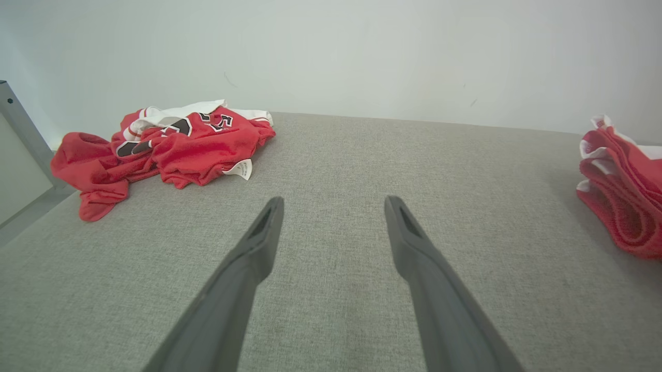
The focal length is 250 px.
Q1. What's the distance from my viewpoint to the point at column 534, row 346? (Unit: centimeters)
A1. Roughly 15.4 centimetres

Q2. Quick check: how far is the point at column 534, row 346 from the point at column 481, row 96? (Unit: centimeters)
A2. Roughly 57.5 centimetres

Q3. Straight-line distance, the point at column 109, row 181 to the point at column 111, row 183? (Unit: centimeters)
A3. Roughly 0.5 centimetres

Q4. From this vantage point, how far off is the point at column 109, row 181? (Unit: centimeters)
A4. Roughly 25.5 centimetres

Q5. Does the point at column 408, row 22 lie beyond 80 centimetres of the camera? Write 1 for yes and 0 for no.
A5. 0

